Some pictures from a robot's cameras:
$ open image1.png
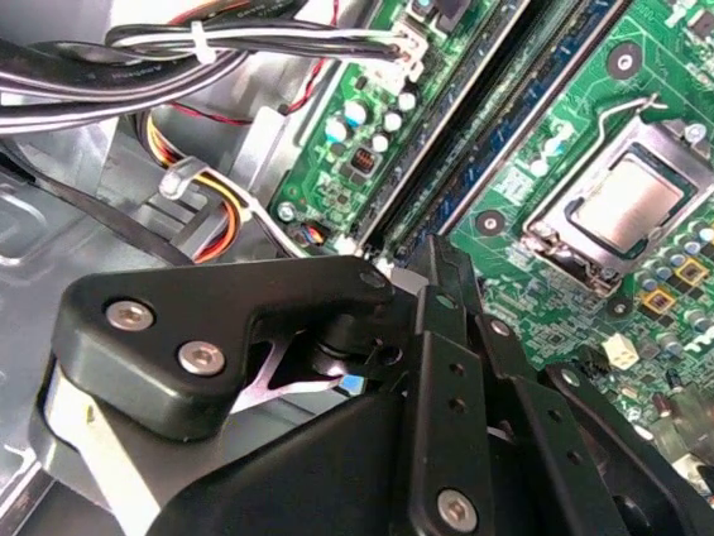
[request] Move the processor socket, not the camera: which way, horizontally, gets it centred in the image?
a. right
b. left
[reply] b.
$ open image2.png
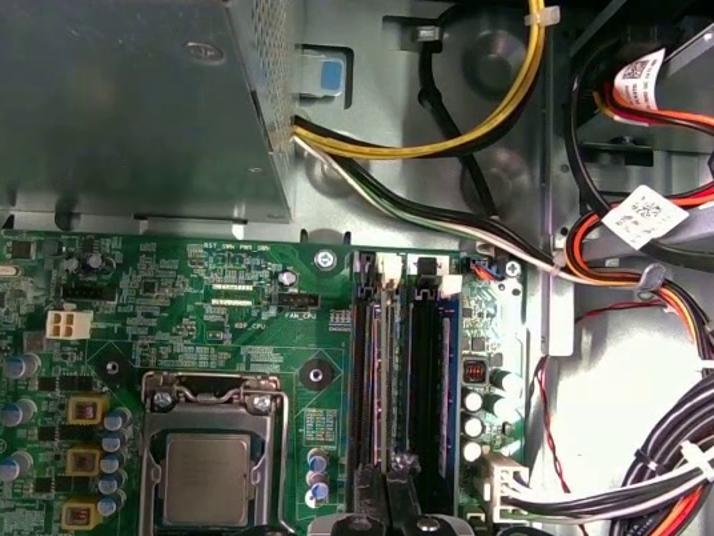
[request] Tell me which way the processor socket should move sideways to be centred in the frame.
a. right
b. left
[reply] a.
